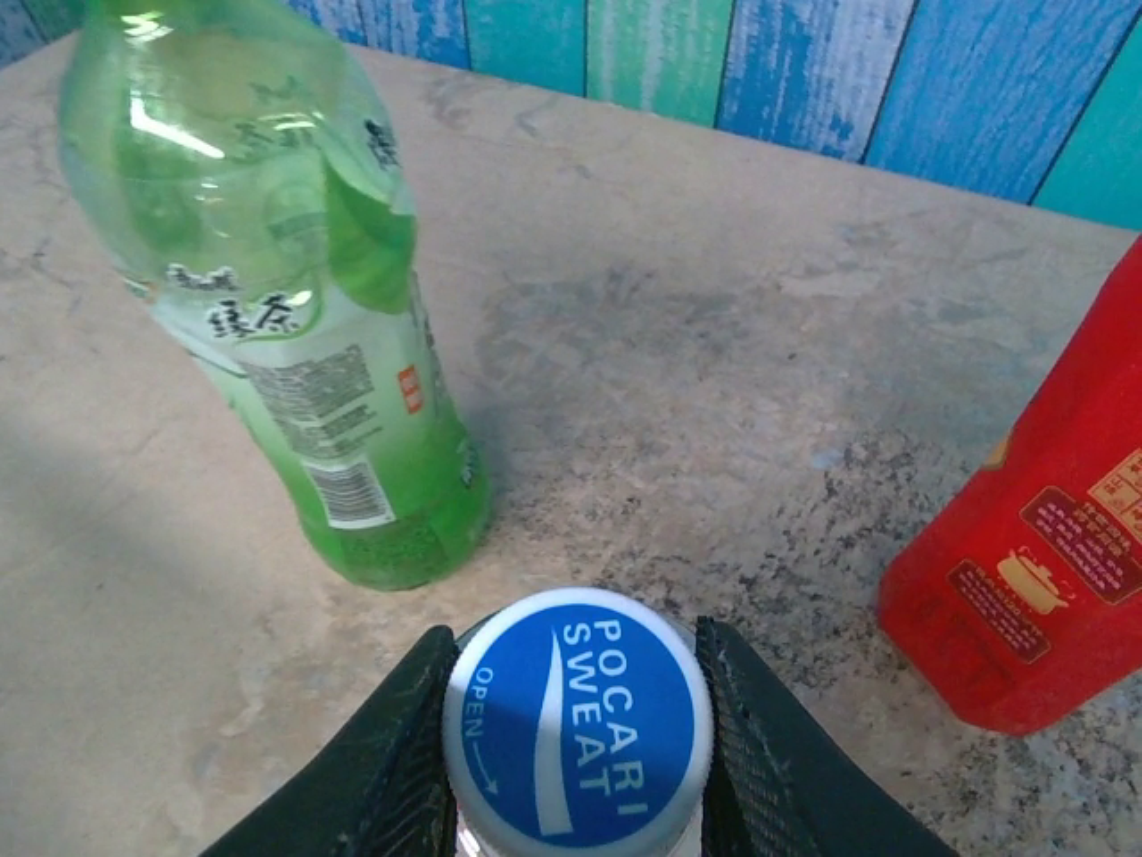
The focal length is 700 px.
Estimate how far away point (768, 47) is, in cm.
40.3
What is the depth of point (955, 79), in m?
0.37
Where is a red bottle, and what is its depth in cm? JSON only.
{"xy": [1012, 602], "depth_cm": 18.1}
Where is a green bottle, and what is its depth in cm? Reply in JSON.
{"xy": [227, 147], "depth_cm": 12.5}
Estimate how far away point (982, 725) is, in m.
0.22
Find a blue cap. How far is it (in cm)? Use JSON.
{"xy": [577, 700], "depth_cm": 7.7}
